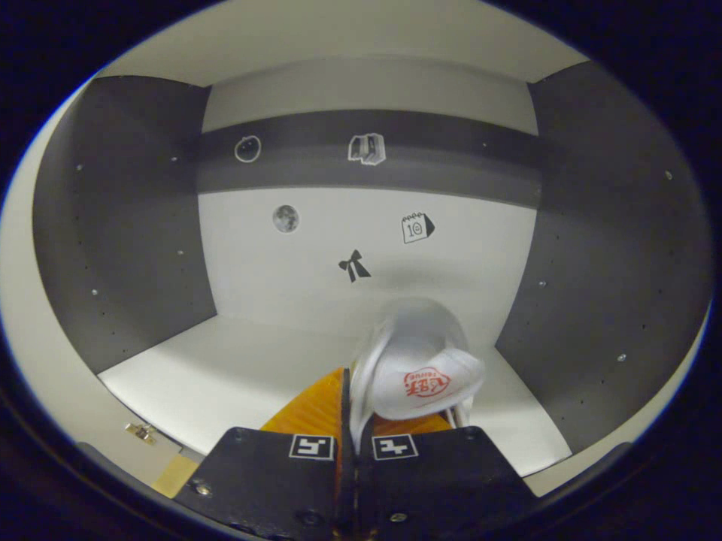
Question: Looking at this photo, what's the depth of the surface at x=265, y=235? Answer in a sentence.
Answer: Measured from the camera, the surface at x=265, y=235 is 12.1 in away.

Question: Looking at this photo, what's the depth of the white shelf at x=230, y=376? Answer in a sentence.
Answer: Measured from the camera, the white shelf at x=230, y=376 is 8.6 in away.

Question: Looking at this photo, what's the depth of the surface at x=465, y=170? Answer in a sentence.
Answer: Measured from the camera, the surface at x=465, y=170 is 9.5 in away.

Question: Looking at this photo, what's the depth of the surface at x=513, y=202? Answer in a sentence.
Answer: Measured from the camera, the surface at x=513, y=202 is 9.7 in away.

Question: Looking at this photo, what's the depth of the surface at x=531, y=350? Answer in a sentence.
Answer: Measured from the camera, the surface at x=531, y=350 is 8.7 in away.

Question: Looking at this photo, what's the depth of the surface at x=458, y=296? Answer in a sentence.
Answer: Measured from the camera, the surface at x=458, y=296 is 11.9 in away.

